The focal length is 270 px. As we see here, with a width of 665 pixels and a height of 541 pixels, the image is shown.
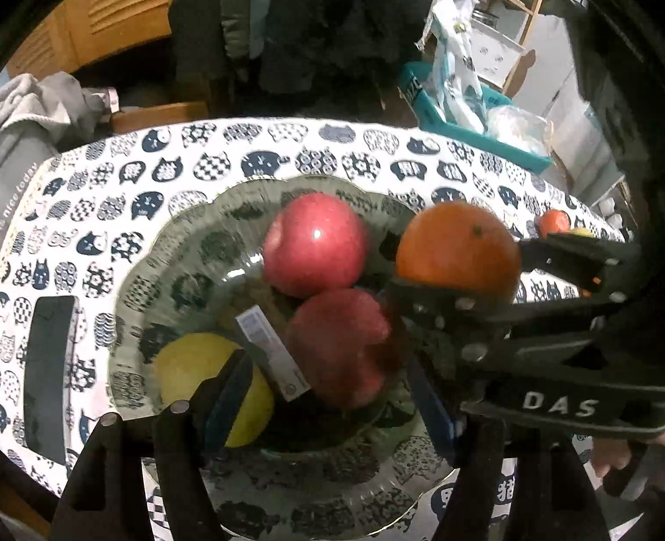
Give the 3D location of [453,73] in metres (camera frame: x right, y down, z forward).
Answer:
(0.236, -0.386, 0.376)

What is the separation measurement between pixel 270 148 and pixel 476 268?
0.759ft

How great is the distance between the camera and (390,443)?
0.522 feet

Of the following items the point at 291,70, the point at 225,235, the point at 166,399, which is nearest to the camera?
the point at 166,399

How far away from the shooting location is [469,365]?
6.1cm

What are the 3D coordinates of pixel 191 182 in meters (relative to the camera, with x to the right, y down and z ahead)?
(-0.142, -0.091, 0.234)

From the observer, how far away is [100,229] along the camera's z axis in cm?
19.9

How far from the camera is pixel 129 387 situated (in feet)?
0.468

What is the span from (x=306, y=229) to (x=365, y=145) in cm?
16.9

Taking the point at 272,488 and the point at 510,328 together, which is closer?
the point at 510,328

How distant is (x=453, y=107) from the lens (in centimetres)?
42.8

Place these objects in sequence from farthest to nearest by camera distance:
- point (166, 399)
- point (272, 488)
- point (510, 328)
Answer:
point (272, 488), point (166, 399), point (510, 328)

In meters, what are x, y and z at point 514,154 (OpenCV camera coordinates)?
(0.373, -0.244, 0.419)

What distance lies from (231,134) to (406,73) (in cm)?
42.5

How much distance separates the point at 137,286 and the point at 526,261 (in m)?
0.274

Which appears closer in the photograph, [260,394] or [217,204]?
[260,394]

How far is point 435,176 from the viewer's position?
25.9 cm

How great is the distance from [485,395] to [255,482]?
156mm

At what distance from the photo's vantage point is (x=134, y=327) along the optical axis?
0.553 ft

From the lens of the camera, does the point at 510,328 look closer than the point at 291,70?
Yes

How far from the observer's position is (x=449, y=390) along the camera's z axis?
0.078 m

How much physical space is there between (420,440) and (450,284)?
0.132 metres

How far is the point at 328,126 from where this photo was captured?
270 mm
